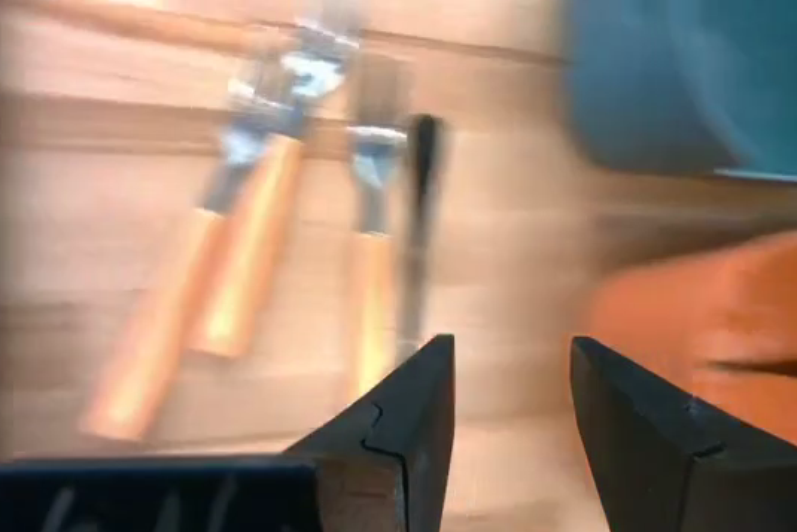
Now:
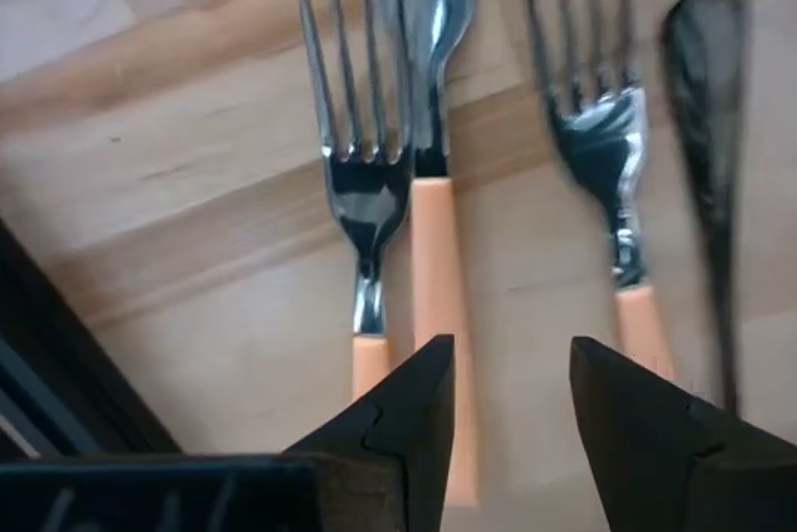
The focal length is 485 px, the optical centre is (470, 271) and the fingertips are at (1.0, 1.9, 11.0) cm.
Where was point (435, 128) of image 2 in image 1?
[298, 121]
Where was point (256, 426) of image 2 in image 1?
[83, 265]
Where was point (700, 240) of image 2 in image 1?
[412, 223]
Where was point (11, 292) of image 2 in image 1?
out of view
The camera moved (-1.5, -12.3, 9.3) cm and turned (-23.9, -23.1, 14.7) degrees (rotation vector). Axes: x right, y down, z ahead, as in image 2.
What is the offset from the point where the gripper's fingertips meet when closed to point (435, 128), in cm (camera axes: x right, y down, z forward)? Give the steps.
In image 1: (298, 121)
Lens distortion: small
Without the rotation = (298, 121) rotated by (23.9, 23.1, -14.7) degrees = (421, -89)
Shift in y = -89 − 128 = -217 px
Pixels from centre = -89 − 271 = -360 px
Depth = (focal length × move down − pixels from centre × move ahead) ÷ shift = (485 × (-12.3) − (-360) × 9.3) ÷ (-217) = (-5965.5 − (-3348)) ÷ (-217) = -2617.5 ÷ (-217) = 12.1 cm
Right of the camera = (x − centre x) × depth ÷ focal length = (435 − 470) × 12.1 ÷ 485 = -0.9 cm
Down from the camera = (y − centre y) × depth ÷ focal length = (128 − 271) × 12.1 ÷ 485 = -3.6 cm
From the fingertips = (right, down, depth) − fingertips = (-0.9, -3.6, 12.1) − (1.0, 1.9, 11.0) = (-1.9, -5.5, 1.1) cm
Between the fingers? no
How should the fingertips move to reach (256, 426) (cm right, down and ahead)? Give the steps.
In image 1: (83, 265)
Lens distortion: small
Without the rotation = (83, 265) rotated by (23.9, 23.1, -14.7) degrees = (309, 137)
Shift in y = 137 − 426 = -289 px
Pixels from centre = 137 − 271 = -134 px
Depth = (focal length × move down − pixels from centre × move ahead) ÷ shift = (485 × (-12.3) − (-134) × 9.3) ÷ (-289) = (-5965.5 − (-1246.2)) ÷ (-289) = -4719.3 ÷ (-289) = 16.3 cm
Right of the camera = (x − centre x) × depth ÷ focal length = (256 − 470) × 16.3 ÷ 485 = -7.2 cm
Down from the camera = (y − centre y) × depth ÷ focal length = (426 − 271) × 16.3 ÷ 485 = 5.2 cm
From the fingertips = (right, down, depth) − fingertips = (-7.2, 5.2, 16.3) − (1.0, 1.9, 11.0) = (-8.2, 3.3, 5.3) cm
Between the fingers? no
